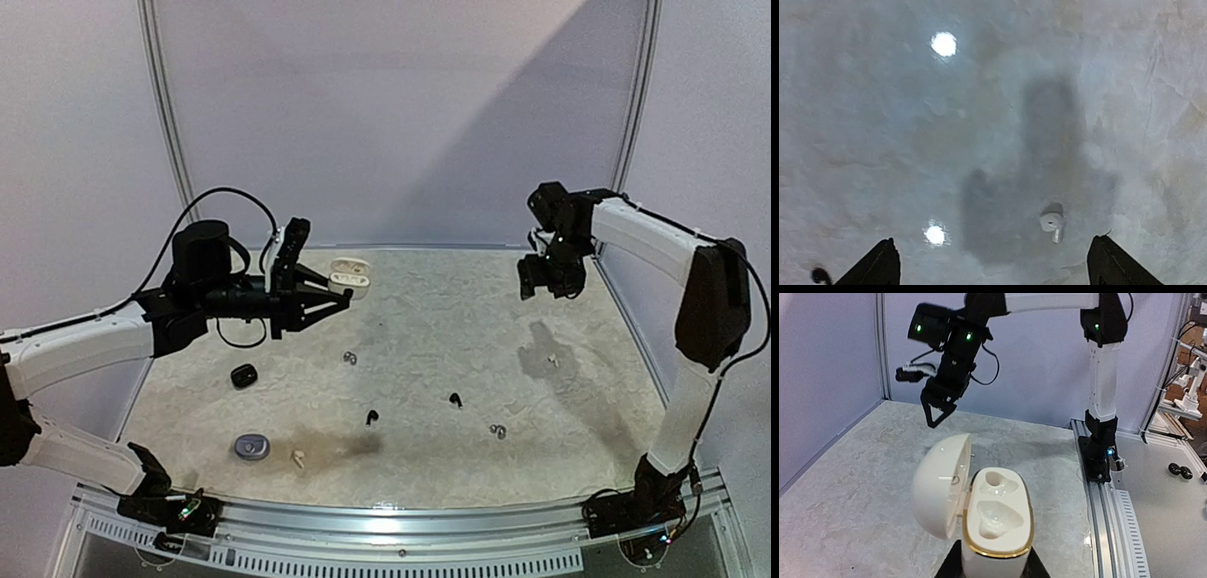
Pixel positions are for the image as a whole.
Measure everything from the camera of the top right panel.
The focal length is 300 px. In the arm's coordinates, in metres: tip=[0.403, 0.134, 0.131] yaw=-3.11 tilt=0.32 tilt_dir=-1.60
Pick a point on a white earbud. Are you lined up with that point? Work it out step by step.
White earbud: pixel (1052, 222)
Spot straight below the gripper: (989, 151)
Error right in the picture ≈ 0.050 m
Error up in the picture ≈ -0.063 m
Picture right, in the arm's axes = (cos(yaw), sin(yaw)) = (cos(-3.11), sin(-3.11)) = (-1.000, -0.032)
Picture up, in the arm's axes = (-sin(yaw), cos(yaw)) = (0.032, -1.000)
Move = error right × picture right + error up × picture up = 0.050 × (-1.000, -0.032) + (-0.063) × (0.032, -1.000) = (-0.052, 0.061) m
Goal = tip + move = (0.403, 0.134) + (-0.052, 0.061) = (0.351, 0.195) m
Distance to move = √((-0.052)² + 0.061²) = 0.080 m
Lined up (within 0.02 m)? 0.080 ≥ 0.02, so no
